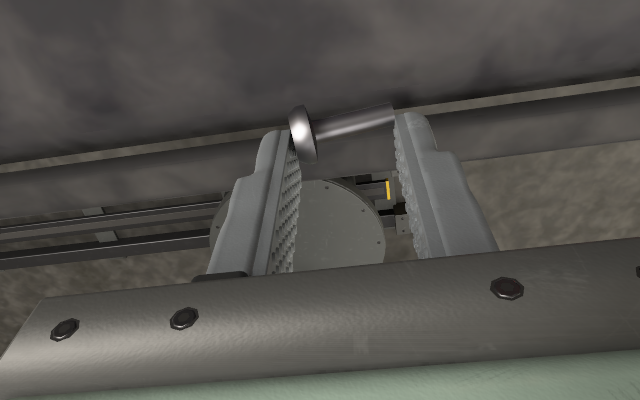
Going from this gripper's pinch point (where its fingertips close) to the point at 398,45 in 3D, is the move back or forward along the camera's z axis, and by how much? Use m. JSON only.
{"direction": "forward", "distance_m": 0.060}

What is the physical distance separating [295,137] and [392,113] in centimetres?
3.3

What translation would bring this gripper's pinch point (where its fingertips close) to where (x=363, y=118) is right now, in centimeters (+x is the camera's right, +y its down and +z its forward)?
(0.5, -0.8, -1.2)

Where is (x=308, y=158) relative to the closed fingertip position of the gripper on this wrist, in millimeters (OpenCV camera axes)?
(-13, 5, -13)

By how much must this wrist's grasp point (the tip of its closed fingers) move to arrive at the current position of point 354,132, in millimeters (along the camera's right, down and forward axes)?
(2, -4, -9)

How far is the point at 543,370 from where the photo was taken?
0.057m

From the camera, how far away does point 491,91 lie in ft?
0.846

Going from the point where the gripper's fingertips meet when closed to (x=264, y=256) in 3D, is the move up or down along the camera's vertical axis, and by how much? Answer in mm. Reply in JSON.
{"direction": "down", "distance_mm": 31}

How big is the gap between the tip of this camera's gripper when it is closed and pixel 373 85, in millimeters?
89

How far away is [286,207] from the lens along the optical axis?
0.427 feet

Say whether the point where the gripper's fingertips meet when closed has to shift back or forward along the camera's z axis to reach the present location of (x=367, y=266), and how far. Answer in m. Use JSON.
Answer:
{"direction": "back", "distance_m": 0.085}

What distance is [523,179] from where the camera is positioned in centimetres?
124.7

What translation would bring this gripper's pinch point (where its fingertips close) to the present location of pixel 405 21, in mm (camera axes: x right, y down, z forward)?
(31, -64, 52)

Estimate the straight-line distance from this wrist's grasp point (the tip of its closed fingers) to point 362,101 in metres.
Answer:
0.100

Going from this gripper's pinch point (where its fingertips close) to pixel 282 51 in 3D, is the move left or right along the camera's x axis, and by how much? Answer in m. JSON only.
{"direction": "left", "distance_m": 0.027}

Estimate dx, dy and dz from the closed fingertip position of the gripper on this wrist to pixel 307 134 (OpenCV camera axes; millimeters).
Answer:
(-13, -2, -18)

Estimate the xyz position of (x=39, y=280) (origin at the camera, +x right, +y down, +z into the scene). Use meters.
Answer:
(-0.914, 0.262, 1.509)

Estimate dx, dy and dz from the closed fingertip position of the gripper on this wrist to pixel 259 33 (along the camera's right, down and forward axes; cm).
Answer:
(-3.8, -6.0, 5.7)
